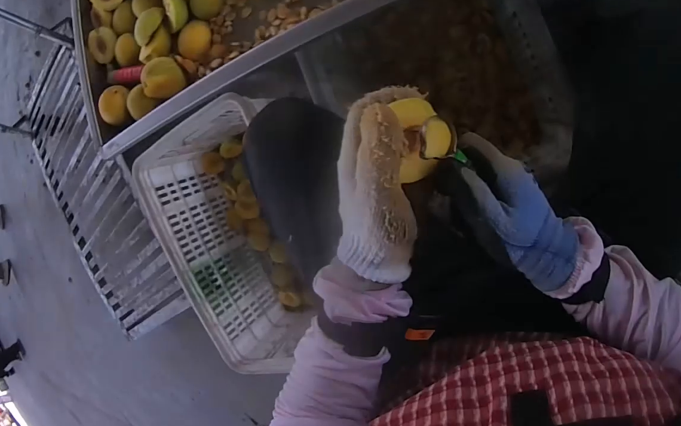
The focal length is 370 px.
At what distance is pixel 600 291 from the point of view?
0.24 metres

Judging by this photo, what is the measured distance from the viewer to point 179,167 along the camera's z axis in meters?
0.81

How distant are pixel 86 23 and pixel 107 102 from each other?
0.532 feet

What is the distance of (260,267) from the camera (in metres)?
0.99

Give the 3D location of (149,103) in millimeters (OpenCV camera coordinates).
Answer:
(-259, -138, 433)

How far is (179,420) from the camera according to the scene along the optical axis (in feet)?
4.90

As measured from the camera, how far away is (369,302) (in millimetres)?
289

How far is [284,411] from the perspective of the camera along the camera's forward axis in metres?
0.32

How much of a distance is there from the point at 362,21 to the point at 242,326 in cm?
75.5

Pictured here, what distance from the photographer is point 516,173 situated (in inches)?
9.84

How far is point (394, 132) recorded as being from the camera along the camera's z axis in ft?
0.76

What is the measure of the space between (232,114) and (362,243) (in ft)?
1.65

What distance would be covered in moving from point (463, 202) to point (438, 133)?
0.05 m

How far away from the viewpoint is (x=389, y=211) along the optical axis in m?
0.25

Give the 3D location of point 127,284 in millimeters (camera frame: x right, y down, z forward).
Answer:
(-655, 247, 997)

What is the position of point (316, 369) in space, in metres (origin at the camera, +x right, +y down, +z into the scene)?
(-0.021, 0.139, 0.306)

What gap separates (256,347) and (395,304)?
0.63 meters

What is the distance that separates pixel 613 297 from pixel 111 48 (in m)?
0.70
